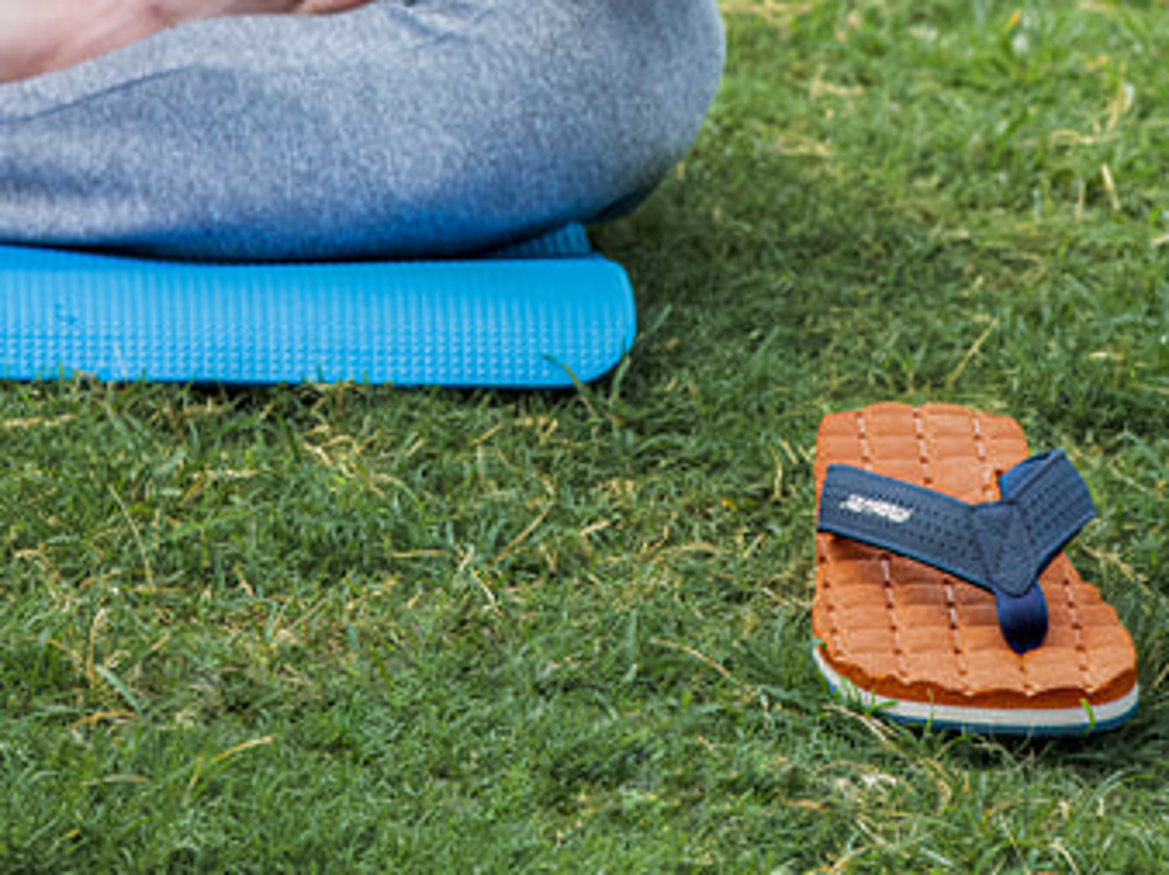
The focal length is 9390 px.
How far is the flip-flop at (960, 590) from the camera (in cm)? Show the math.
Endpoints: (966, 407), (966, 732)
Actual span: about 12.0 cm
Span in pixels = 732 - 407 = 325 px
Depth = focal length * actual span / span in pixels = 9390 * 12.0 / 325 = 346.7 cm
